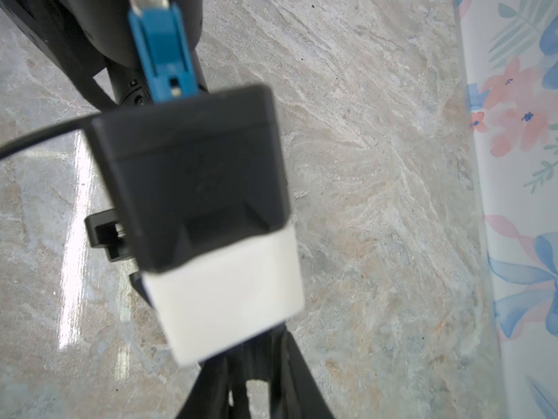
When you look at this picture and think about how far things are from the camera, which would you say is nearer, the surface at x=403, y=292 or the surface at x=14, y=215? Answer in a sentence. Out of the surface at x=403, y=292 and the surface at x=14, y=215, closest to the camera is the surface at x=14, y=215.
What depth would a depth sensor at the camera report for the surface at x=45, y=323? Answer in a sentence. From the look of it, the surface at x=45, y=323 is 22.4 centimeters from the camera.
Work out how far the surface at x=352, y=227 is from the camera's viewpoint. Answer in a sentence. Along the camera's viewing axis, the surface at x=352, y=227 is 35.5 centimeters out.
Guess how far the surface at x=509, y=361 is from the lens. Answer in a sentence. Along the camera's viewing axis, the surface at x=509, y=361 is 42.4 centimeters out.
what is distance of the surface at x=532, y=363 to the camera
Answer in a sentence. The range from the camera to the surface at x=532, y=363 is 40.4 centimeters.
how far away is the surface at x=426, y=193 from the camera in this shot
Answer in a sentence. The camera is separated from the surface at x=426, y=193 by 40.7 centimeters.
